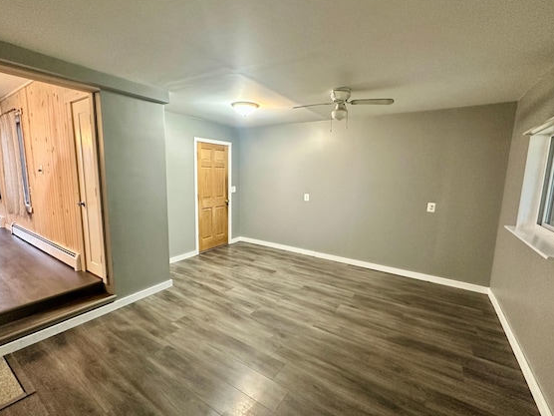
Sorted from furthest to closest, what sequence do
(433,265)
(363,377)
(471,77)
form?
1. (433,265)
2. (471,77)
3. (363,377)

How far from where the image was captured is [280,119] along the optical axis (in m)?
4.44

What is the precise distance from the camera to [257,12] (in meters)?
1.46

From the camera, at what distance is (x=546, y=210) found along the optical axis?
2493 millimetres

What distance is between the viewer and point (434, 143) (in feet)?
12.0

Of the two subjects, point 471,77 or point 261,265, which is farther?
point 261,265

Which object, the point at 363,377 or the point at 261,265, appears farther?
the point at 261,265

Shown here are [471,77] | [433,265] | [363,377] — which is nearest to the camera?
[363,377]

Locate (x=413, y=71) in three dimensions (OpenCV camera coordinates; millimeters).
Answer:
(1181, -1193, 2312)

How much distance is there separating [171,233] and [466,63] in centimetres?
422

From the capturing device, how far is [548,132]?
7.78 feet

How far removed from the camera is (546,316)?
1915 millimetres

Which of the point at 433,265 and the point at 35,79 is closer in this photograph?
the point at 35,79

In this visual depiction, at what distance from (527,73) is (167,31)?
2958mm

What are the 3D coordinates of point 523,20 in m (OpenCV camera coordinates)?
(1.39, -1.06, 1.53)

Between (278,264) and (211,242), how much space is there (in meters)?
1.56

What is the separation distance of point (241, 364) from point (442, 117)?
386 cm

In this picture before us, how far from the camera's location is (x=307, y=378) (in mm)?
1968

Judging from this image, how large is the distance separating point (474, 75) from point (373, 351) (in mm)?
2616

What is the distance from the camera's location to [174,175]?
4.22 m

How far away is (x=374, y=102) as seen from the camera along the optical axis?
2.57 meters

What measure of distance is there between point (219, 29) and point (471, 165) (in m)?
3.48

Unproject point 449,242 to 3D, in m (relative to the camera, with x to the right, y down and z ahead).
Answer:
(2.38, 0.49, 3.68)
